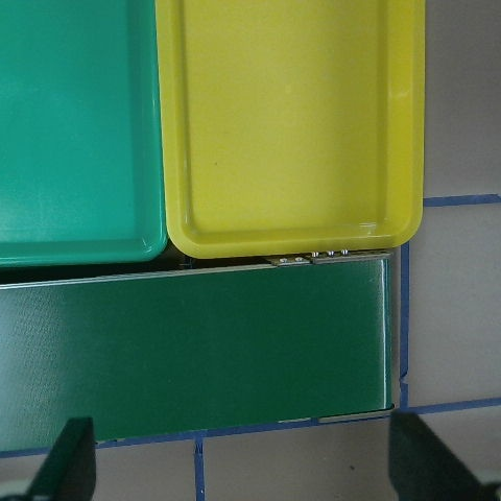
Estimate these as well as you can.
[request] Check whether the green tray near [23, 101] sits less than 61 cm away from the jaw tips.
[A] Yes [B] No
[reply] A
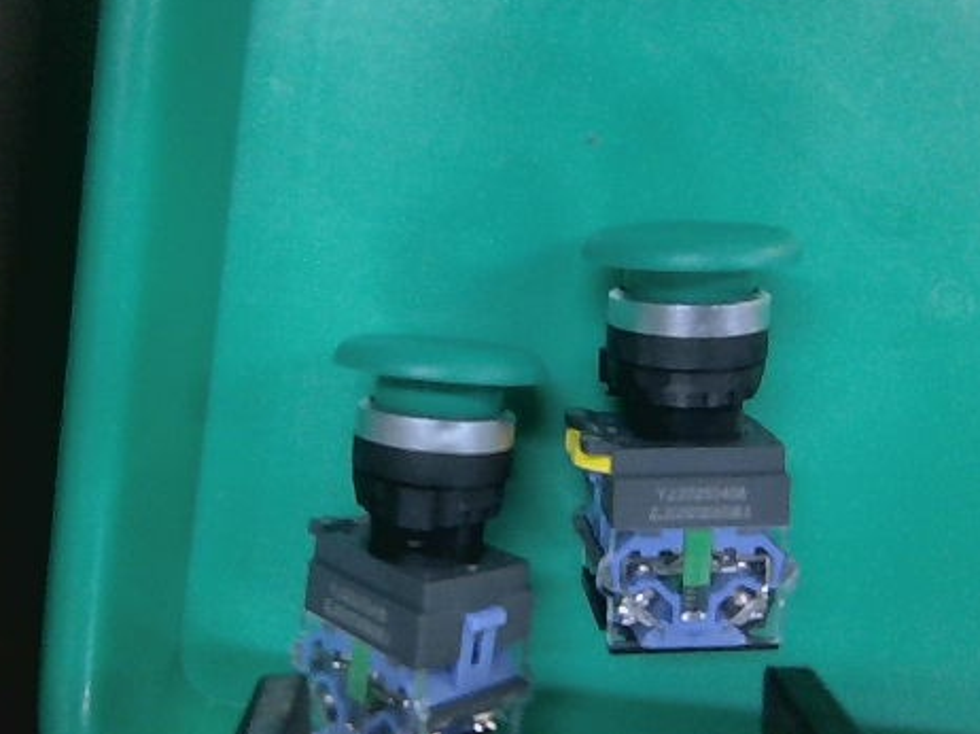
[request] Check whether the green tray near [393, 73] sits less than 20 cm away from the jaw tips.
[A] No [B] Yes
[reply] B
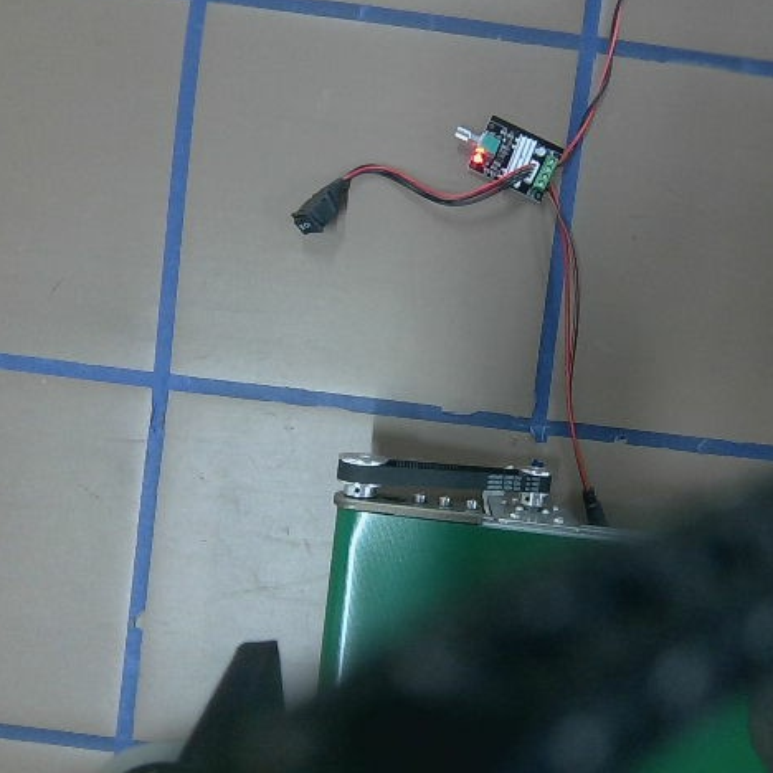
[request] Check whether the small circuit board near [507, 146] sits less than 30 cm away from the jaw tips.
[A] No [B] Yes
[reply] A
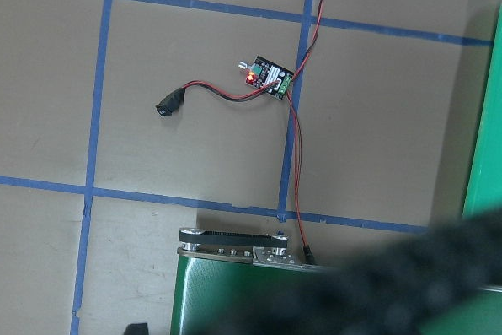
[request] Check whether the small circuit board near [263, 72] sits less than 20 cm away from the jaw tips.
[A] Yes [B] No
[reply] B
